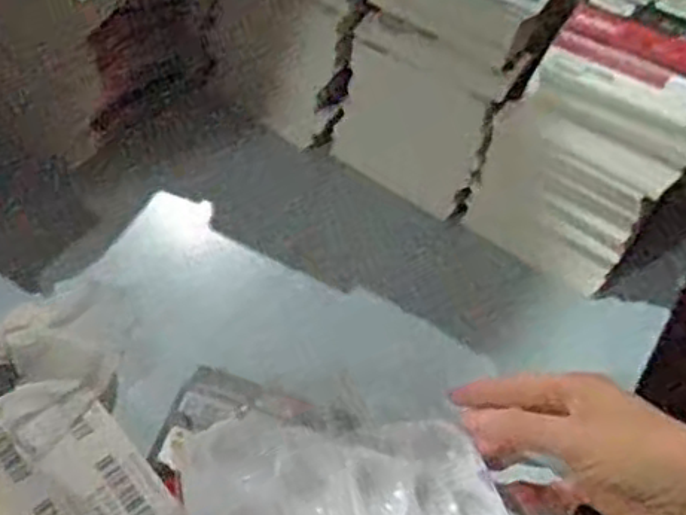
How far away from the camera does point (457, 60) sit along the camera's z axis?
1.940 feet

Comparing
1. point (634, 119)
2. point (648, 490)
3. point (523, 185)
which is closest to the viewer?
point (648, 490)

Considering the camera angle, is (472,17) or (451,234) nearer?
(472,17)

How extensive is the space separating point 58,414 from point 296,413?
0.136 metres

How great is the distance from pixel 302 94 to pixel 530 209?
0.176m

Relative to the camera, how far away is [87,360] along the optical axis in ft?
1.550

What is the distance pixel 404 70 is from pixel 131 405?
0.296 meters

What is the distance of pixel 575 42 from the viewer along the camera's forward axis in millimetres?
567

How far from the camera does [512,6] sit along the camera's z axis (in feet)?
1.887

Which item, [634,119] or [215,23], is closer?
[634,119]

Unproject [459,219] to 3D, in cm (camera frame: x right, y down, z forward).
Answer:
(7.8, -2.5, 63.7)

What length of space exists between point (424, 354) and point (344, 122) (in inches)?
7.20

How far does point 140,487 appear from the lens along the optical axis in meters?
0.434

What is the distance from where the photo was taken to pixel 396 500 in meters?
0.427

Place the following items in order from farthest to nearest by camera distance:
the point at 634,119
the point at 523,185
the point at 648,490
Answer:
the point at 523,185
the point at 634,119
the point at 648,490

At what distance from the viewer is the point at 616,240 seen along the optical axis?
0.590 m

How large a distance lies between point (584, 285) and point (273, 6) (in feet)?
0.932

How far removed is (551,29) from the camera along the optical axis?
572 millimetres

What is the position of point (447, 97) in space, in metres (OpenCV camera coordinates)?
(0.065, -0.105, 0.605)

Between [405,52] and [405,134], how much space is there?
0.056 meters

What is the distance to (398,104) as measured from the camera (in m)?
0.620

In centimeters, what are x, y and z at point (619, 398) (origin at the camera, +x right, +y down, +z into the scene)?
(13.2, 7.0, 45.1)

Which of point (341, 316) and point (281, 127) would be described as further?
point (281, 127)
